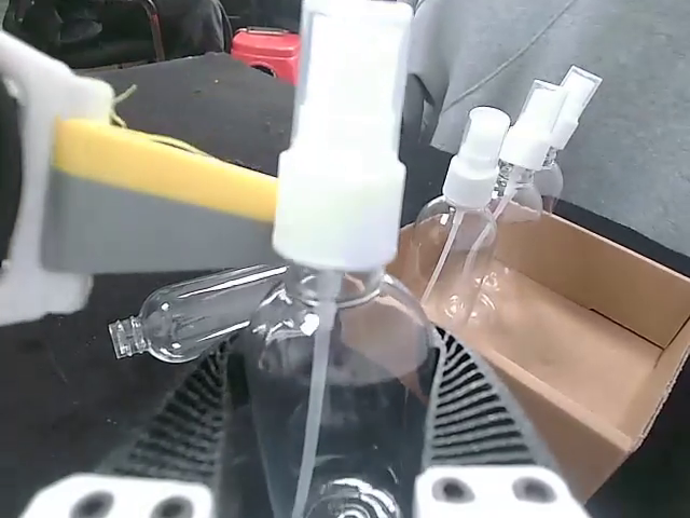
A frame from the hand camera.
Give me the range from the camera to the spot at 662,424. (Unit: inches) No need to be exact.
10
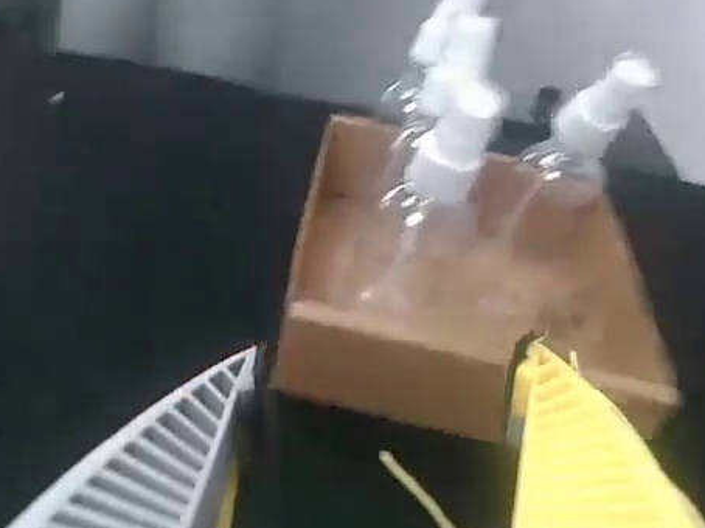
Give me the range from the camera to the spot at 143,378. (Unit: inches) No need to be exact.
12
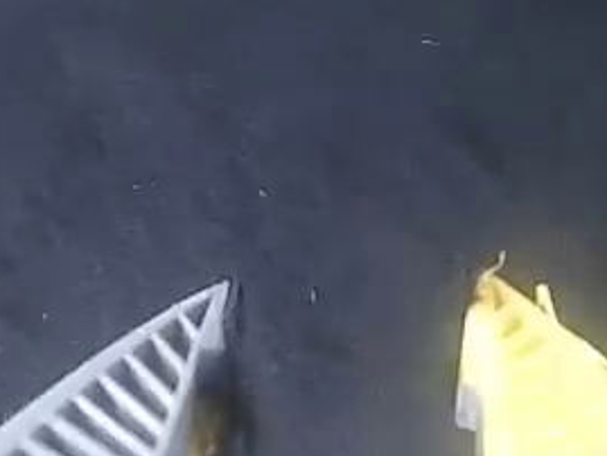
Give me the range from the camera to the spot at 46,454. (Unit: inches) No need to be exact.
4
